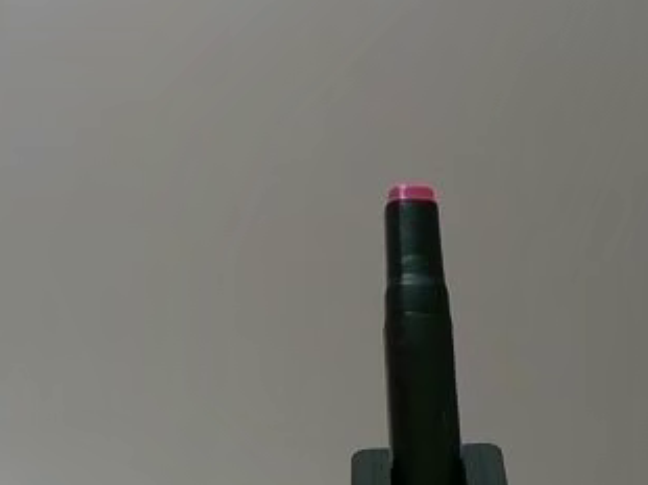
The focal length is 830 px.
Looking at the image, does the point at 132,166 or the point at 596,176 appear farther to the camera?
the point at 132,166

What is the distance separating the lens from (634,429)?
0.383 meters

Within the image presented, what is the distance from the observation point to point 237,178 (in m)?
0.456

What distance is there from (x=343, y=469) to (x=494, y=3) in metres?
0.258

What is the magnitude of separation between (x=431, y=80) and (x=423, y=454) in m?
0.280

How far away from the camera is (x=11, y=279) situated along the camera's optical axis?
53.2 cm

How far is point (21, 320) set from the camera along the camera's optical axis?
1.751 ft

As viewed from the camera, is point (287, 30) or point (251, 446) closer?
point (287, 30)

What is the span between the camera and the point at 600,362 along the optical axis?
38.6 cm

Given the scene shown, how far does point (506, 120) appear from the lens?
38.9 centimetres

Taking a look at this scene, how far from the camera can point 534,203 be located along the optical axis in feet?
1.276

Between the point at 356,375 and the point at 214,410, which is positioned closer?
the point at 356,375

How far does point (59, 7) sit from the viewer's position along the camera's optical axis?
1.602 ft

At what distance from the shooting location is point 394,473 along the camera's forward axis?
0.500 ft

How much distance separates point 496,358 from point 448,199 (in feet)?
0.273

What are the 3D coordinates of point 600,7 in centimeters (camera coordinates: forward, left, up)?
(36.3, -12.7, 10.8)

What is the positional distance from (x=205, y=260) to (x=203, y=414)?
0.091m

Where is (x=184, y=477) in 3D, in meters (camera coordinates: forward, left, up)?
(0.499, 0.081, -0.139)

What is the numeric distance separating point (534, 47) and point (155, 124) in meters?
0.215

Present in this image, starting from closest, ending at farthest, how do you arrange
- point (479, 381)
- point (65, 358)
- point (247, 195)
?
point (479, 381), point (247, 195), point (65, 358)

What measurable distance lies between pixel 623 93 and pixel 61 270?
34.1 centimetres

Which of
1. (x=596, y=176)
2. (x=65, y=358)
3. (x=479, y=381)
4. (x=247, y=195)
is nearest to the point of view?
(x=596, y=176)

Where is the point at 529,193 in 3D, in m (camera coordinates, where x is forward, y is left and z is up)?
(0.389, -0.100, 0.024)
